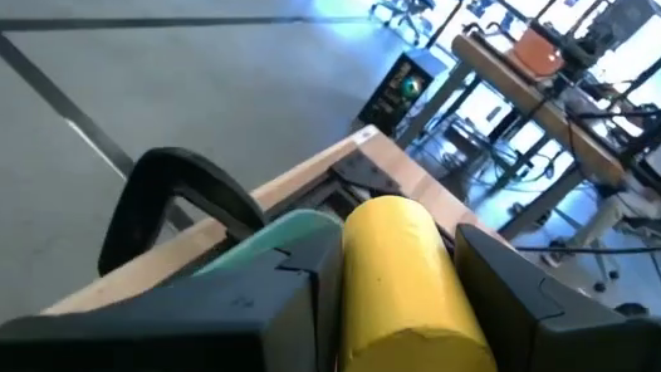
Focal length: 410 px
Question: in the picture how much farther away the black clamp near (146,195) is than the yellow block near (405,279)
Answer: 0.19 metres

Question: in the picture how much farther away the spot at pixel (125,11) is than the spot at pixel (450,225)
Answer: 1.56 metres

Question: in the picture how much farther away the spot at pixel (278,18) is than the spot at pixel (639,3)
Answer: 0.77 metres

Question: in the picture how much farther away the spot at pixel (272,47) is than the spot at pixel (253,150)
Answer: 0.79 metres

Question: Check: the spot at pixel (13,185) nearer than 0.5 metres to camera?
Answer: no

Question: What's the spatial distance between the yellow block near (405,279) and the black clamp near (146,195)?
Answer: 0.23 metres

